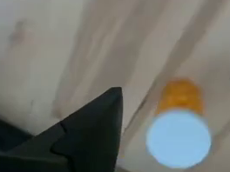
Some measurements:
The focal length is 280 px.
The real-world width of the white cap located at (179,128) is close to 4 centimetres.
